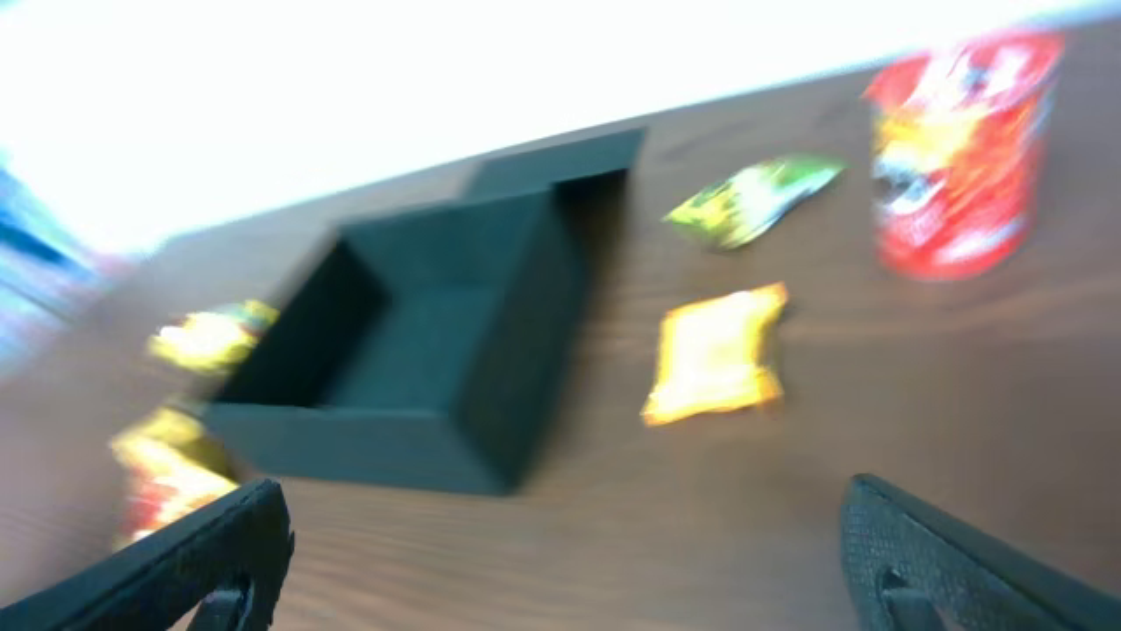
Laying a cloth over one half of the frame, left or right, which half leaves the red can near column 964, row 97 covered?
right

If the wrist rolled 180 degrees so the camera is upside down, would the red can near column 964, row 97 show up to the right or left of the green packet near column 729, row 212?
left

